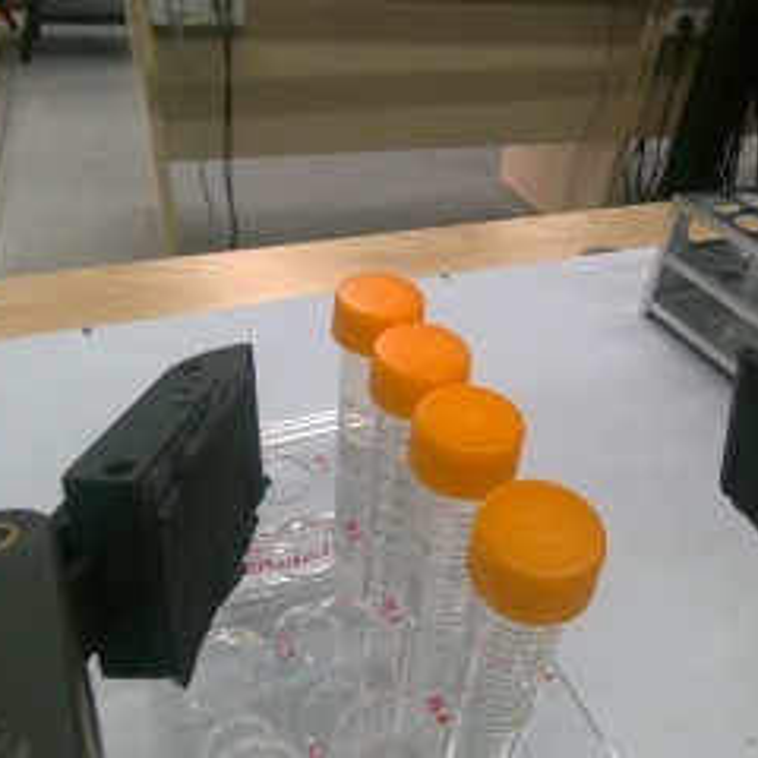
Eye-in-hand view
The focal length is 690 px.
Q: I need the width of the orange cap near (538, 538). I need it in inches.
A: 0.8
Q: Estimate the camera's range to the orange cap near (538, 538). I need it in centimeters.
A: 10.3
